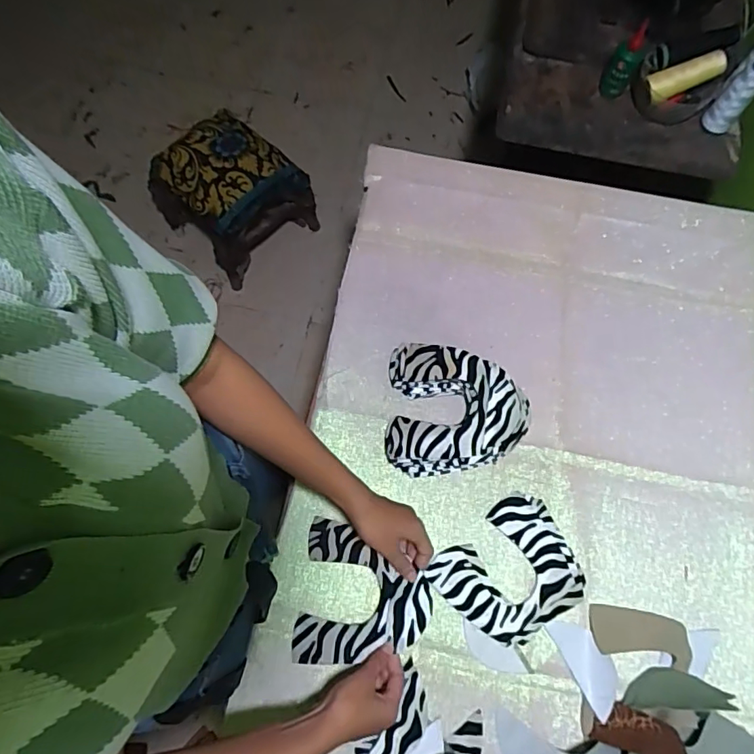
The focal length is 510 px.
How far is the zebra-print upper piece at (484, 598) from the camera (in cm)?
61.0
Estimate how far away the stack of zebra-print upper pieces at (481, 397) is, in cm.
65.6
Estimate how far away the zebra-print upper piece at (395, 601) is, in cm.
59.6
